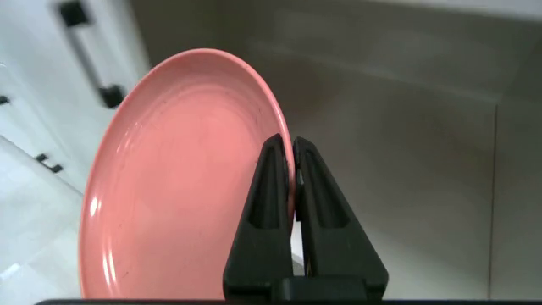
### Quick check: how far is the pink plate at (x=187, y=169) from the point at (x=358, y=37) (cm)? Format: JSON
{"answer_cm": 47.9}

### Which one is more in the foreground, the point at (x=52, y=132) or the point at (x=35, y=143)? Format: JSON
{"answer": "point at (x=52, y=132)"}

### Does the point at (x=198, y=82) lie beyond 40 centimetres of the camera? Format: JSON
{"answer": false}

### How far is the pink plate at (x=187, y=169) from where the picture was taken (cm)? Format: JSON
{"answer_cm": 16.8}

### which one is more distant the point at (x=212, y=204) or the point at (x=358, y=37)
Format: JSON
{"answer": "point at (x=358, y=37)"}

### the depth at the point at (x=443, y=235) (cm)? Format: JSON
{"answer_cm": 33.6}

### Could you tell me how far apart the point at (x=212, y=204) and the point at (x=443, y=235) really are (cm)? Format: JSON
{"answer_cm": 31.6}

### Guess how far the point at (x=304, y=74) is from the lens. [cm] Format: JSON
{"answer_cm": 58.0}

